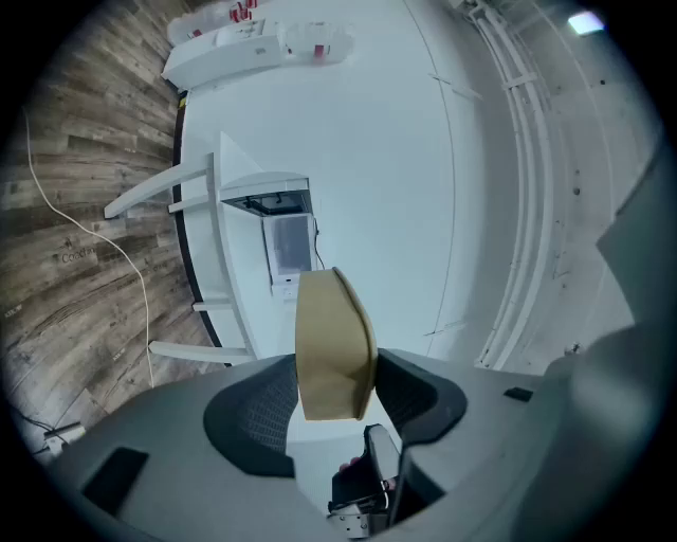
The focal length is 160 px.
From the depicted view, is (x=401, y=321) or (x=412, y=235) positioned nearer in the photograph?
(x=412, y=235)

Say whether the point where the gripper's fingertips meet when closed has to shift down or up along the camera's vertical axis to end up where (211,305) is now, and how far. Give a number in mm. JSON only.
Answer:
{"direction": "down", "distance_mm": 216}

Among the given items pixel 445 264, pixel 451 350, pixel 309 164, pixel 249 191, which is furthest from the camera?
pixel 451 350

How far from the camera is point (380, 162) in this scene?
3.302ft

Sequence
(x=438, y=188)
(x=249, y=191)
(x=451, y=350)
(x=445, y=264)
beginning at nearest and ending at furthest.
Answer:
(x=249, y=191)
(x=438, y=188)
(x=445, y=264)
(x=451, y=350)

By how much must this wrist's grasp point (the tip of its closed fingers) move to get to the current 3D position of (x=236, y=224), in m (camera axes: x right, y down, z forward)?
(-0.370, -0.216, 0.379)

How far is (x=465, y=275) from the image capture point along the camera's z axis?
145.2 centimetres

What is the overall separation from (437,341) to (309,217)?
6.438 ft

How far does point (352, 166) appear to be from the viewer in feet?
3.25

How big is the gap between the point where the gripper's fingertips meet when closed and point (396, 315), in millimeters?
1462

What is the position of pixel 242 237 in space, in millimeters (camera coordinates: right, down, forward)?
(-364, -126, 537)

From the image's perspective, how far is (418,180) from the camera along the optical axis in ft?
3.56

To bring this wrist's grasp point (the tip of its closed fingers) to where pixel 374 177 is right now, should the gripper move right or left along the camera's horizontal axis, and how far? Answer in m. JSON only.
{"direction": "right", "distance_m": 0.242}

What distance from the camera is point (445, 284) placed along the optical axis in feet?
4.68

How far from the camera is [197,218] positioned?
87.9cm

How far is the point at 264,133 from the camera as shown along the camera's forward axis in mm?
820

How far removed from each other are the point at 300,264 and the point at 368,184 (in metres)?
0.74

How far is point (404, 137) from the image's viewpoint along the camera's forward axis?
38.00 inches

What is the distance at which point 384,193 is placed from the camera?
1.08 metres

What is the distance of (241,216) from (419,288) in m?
1.44

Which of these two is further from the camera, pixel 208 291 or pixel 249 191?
pixel 208 291

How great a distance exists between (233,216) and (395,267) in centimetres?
115.4

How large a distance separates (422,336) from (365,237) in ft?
4.21

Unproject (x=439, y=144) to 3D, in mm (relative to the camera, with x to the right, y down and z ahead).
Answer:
(844, -1079, 1012)

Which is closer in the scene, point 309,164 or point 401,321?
point 309,164

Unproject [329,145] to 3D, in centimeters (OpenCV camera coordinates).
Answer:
(-7.2, -85.9, 92.3)

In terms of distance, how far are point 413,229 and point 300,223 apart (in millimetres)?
901
